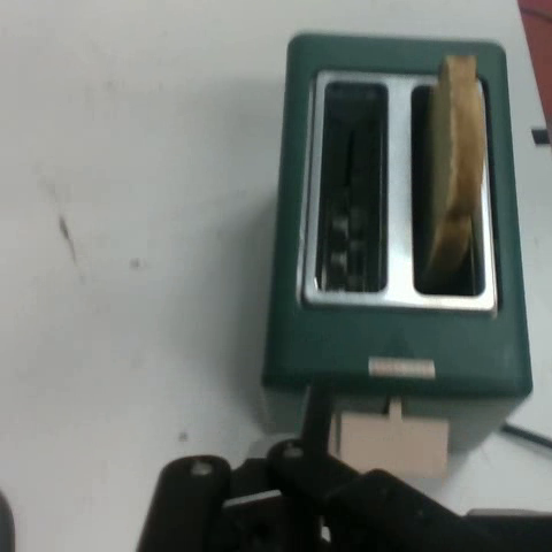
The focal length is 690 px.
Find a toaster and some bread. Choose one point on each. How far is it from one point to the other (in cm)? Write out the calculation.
Toaster: pixel (397, 334), depth: about 32.4 cm
Bread: pixel (458, 161), depth: about 31.1 cm
Difference in the image plane: about 8.3 cm
Depth difference = 32.4 - 31.1 = 1.3 cm
Distance = sqrt(difference in the image plane^2 + depth difference^2) = sqrt(8.3^2 + 1.3^2) = 8.4 cm
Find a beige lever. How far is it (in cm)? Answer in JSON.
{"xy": [392, 443], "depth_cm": 32.1}
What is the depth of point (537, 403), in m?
0.486
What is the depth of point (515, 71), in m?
0.619
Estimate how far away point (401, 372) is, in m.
0.318
